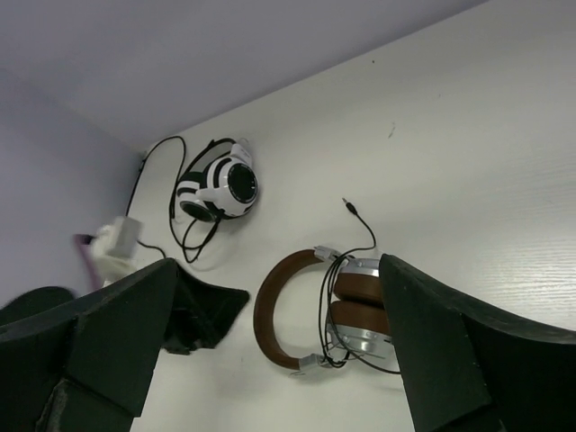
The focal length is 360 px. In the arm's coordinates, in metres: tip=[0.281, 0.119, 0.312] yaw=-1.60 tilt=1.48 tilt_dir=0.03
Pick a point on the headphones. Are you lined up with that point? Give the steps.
Headphones: at (217, 188)
Going straight down, the gripper lands at: (451, 371)
Offset right in the picture ≈ -0.251 m
Offset up in the picture ≈ 0.273 m
Picture right, in the arm's axes = (cos(yaw), sin(yaw)) = (cos(-1.60), sin(-1.60)) = (-0.029, -1.000)
Picture up, in the arm's axes = (-sin(yaw), cos(yaw)) = (1.000, -0.029)
Move = offset right × picture right + offset up × picture up = -0.251 × (-0.029, -1.000) + 0.273 × (1.000, -0.029) = (0.280, 0.243) m
New position = tip + move = (0.281, 0.119) + (0.280, 0.243) = (0.561, 0.362) m
Length of the move = √(0.280² + 0.243²) = 0.371 m
Lined up (within 0.02 m)? 0.371 ≥ 0.02, so no
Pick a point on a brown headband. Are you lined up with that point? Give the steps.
Brown headband: at (297, 261)
Going straight down, the gripper lands at: (451, 371)
Offset right in the picture ≈ -0.158 m
Offset up in the picture ≈ 0.153 m
Picture right, in the arm's axes = (cos(yaw), sin(yaw)) = (cos(-1.60), sin(-1.60)) = (-0.029, -1.000)
Picture up, in the arm's axes = (-sin(yaw), cos(yaw)) = (1.000, -0.029)
Move = offset right × picture right + offset up × picture up = -0.158 × (-0.029, -1.000) + 0.153 × (1.000, -0.029) = (0.158, 0.154) m
New position = tip + move = (0.281, 0.119) + (0.158, 0.154) = (0.439, 0.273) m
Length of the move = √(0.158² + 0.154²) = 0.221 m
Lined up (within 0.02 m)? 0.221 ≥ 0.02, so no
